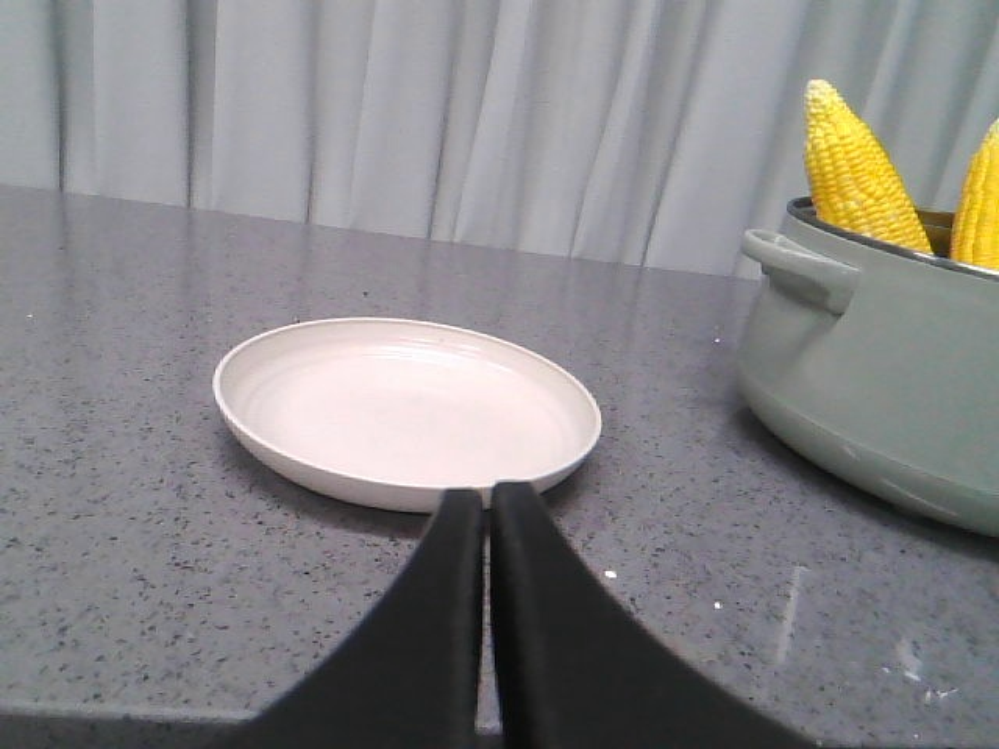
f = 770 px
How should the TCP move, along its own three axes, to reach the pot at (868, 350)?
In the end effector's own frame, reaching the pot at (868, 350) takes a move of 0.196 meters right, 0.075 meters down and 0.254 meters forward.

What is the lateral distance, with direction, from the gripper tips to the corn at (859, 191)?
Around 0.210 meters right.

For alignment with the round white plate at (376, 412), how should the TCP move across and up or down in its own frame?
Aligning the claw with the round white plate at (376, 412) in the tool frame takes 0.051 meters left and 0.118 meters down.

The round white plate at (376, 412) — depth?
The camera is 0.418 meters from the round white plate at (376, 412).

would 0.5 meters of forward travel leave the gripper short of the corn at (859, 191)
no

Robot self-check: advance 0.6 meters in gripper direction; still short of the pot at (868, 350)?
no

